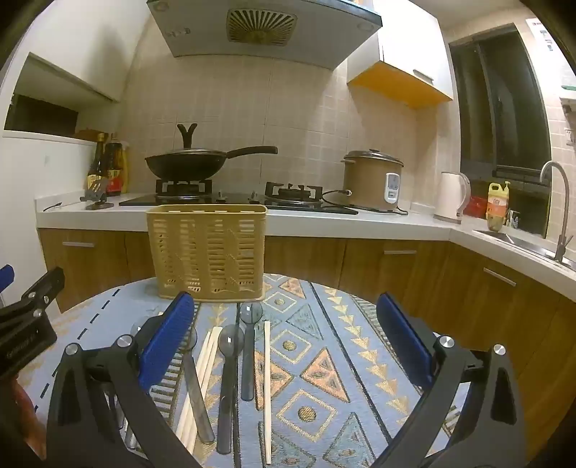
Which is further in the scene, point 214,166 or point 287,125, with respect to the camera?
point 287,125

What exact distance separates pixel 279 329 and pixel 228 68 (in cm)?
118.9

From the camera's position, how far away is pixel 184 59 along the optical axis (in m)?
0.81

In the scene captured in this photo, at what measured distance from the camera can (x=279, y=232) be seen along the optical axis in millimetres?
530

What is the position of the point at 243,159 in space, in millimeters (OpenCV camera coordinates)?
(-213, -368, 1031)

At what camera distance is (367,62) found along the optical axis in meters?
0.80

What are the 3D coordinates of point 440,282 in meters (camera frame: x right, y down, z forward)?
(0.605, 0.189, 0.712)

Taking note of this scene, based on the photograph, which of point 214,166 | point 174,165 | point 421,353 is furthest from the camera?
point 214,166

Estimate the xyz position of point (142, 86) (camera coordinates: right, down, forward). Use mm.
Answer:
(-777, -794, 795)

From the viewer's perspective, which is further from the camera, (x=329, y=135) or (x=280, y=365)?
(x=329, y=135)

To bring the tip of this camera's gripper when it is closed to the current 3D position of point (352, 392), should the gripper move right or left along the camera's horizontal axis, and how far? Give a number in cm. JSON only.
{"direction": "right", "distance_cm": 6.8}

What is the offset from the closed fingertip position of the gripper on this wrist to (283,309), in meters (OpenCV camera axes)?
(-0.006, 0.080, 0.203)

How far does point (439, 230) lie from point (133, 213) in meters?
0.93

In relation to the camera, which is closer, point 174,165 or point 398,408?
point 398,408

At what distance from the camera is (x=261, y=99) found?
96.7 centimetres

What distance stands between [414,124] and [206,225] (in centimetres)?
147.5

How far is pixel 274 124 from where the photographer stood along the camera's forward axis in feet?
3.33

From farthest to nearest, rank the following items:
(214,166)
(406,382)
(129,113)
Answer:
(129,113)
(214,166)
(406,382)

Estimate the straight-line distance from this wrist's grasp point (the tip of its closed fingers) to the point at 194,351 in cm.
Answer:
18.0

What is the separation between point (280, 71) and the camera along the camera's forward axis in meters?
0.94

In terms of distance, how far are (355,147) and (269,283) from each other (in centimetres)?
100.8

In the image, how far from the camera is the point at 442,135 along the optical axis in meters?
1.01

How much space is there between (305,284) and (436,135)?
1.25 m

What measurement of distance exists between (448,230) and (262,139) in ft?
3.02

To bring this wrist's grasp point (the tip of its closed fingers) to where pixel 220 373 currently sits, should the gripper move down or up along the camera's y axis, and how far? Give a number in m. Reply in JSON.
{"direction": "down", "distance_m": 0.114}

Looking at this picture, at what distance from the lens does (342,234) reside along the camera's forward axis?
0.57 m

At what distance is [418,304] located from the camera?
746mm
